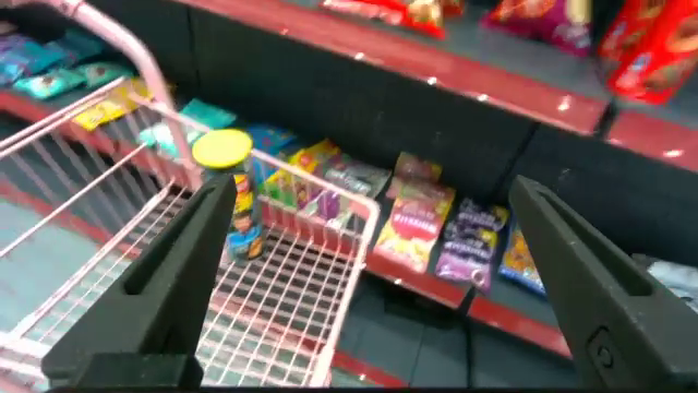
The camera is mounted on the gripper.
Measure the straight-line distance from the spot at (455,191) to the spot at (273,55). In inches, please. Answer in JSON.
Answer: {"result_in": 21.8}
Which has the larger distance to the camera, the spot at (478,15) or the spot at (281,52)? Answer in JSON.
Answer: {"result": "spot at (281,52)"}
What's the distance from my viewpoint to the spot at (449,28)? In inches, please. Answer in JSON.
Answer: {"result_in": 20.1}
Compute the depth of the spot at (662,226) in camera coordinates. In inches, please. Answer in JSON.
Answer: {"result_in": 30.3}
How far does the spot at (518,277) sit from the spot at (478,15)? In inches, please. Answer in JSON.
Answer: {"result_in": 19.3}
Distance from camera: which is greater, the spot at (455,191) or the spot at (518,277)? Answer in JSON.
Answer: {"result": "spot at (455,191)"}
